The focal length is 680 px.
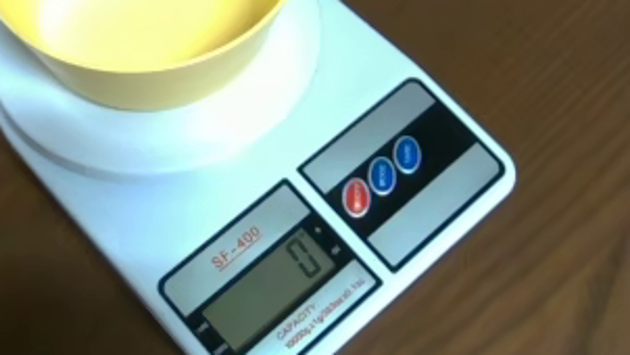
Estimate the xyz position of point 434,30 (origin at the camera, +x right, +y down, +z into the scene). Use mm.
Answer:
(54, -69, 343)

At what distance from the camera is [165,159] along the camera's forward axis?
10.01 inches

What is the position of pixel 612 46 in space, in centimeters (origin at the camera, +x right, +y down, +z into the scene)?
(13.5, -6.0, 34.9)

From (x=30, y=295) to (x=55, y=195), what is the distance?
4.2 centimetres

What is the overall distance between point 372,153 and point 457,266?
0.058 m

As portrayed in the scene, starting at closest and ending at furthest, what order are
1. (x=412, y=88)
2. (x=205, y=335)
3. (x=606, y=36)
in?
1. (x=205, y=335)
2. (x=412, y=88)
3. (x=606, y=36)

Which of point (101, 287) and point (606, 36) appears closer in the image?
point (101, 287)

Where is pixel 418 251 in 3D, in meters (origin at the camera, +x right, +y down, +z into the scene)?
(0.038, 0.029, 0.273)

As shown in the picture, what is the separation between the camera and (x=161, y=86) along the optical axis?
0.763 ft

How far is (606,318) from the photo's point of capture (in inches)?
11.27

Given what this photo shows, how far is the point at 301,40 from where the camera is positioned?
11.43 inches

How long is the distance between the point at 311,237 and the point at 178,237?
5.2 cm

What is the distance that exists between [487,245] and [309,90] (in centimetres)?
9.7

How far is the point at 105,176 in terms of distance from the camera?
0.838 feet

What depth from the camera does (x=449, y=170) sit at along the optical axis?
0.948 feet

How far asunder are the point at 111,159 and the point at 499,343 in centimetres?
16.6

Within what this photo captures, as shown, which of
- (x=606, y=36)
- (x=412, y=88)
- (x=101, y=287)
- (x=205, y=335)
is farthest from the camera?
(x=606, y=36)

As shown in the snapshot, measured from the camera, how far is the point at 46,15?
10.34 inches

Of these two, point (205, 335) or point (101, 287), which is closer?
point (205, 335)

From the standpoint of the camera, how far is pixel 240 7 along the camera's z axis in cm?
28.1

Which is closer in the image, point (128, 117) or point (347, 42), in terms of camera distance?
point (128, 117)

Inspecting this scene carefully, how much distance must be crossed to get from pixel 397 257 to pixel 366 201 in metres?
0.025

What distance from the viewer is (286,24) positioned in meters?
0.289
